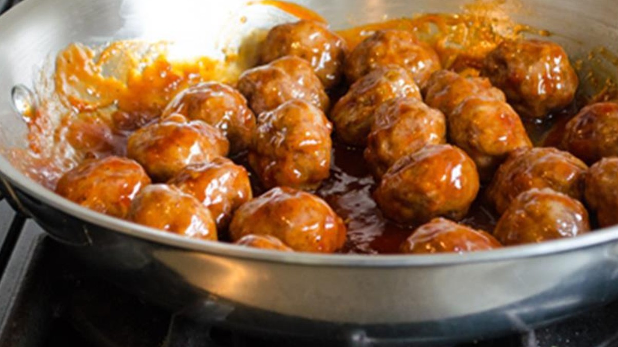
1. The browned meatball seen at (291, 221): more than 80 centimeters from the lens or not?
Nope.
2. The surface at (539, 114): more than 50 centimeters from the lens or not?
Yep.
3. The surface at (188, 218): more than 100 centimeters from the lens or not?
Nope.
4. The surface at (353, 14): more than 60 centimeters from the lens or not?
Yep.
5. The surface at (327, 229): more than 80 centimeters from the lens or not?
Nope.
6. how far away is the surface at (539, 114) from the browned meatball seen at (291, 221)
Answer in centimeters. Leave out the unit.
18.6
